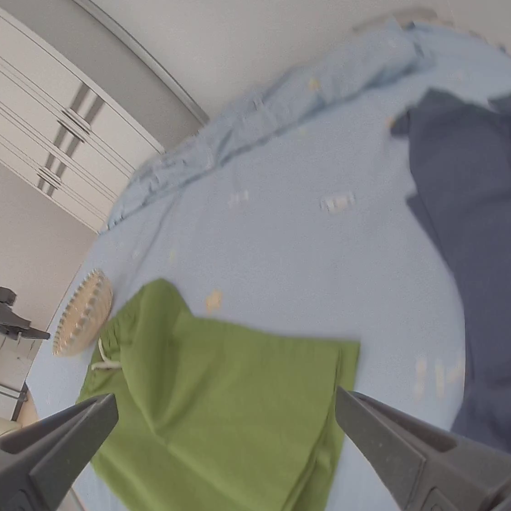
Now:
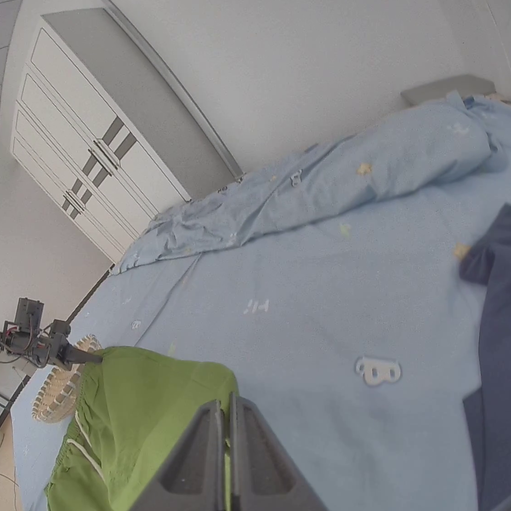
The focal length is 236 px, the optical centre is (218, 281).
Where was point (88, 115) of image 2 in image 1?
[53, 87]
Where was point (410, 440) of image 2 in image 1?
[371, 235]
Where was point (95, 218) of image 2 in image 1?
[73, 190]
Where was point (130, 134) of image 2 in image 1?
[97, 96]
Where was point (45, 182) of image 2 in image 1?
[16, 165]
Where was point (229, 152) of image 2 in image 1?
[196, 103]
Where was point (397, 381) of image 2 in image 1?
[353, 205]
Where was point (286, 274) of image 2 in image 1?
[259, 171]
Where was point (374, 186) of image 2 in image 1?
[323, 94]
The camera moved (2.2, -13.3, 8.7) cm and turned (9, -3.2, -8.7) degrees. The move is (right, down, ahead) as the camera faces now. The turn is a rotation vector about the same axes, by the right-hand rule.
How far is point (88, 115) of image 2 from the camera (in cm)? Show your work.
In image 1: (53, 87)
Lens distortion: too large to triangulate
Depth ≈ 113.1 cm
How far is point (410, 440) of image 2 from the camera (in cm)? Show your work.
In image 1: (371, 235)
Lens distortion: too large to triangulate
Depth ≈ 15.3 cm
